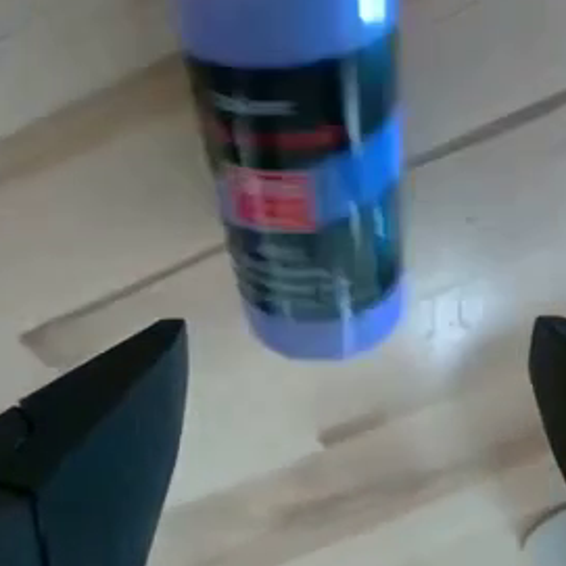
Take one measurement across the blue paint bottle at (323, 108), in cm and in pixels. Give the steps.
Physical span ≈ 3.1 cm
Endpoints: (199, 115), (397, 105)
Span in pixels = √((397 - 199)² + (115 - 105)²) = 198 px
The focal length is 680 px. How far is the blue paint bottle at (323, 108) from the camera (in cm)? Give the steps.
Distance = focal length · physical span / span in pixels = 680 · 3.1 / 198 = 10.6 cm
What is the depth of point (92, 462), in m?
0.068
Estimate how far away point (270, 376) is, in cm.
18.6
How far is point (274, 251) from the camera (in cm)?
11.6
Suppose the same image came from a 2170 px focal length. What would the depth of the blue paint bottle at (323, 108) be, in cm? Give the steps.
Distance = focal length · physical span / span in pixels = 2170 · 3.1 / 198 = 34.0 cm
